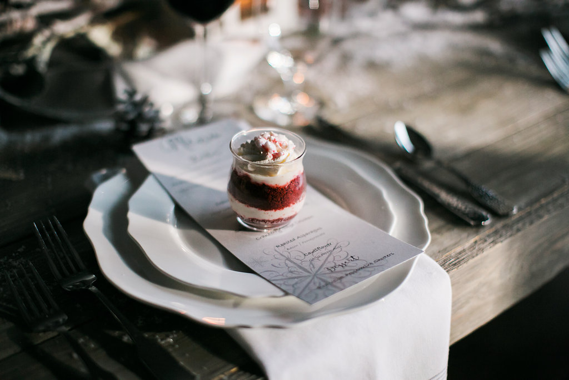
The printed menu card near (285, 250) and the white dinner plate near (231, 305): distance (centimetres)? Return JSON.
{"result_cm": 8}
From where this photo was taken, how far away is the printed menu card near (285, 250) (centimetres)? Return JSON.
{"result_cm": 49}
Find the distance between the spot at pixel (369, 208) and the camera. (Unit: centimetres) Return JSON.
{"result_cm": 54}
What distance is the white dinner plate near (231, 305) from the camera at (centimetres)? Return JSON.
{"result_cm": 43}
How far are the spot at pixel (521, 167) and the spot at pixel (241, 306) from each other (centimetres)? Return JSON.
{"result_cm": 36}
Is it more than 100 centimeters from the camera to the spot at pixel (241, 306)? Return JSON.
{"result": false}
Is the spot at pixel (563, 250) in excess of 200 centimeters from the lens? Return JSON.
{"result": false}
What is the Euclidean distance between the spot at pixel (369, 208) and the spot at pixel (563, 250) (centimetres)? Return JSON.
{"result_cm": 23}
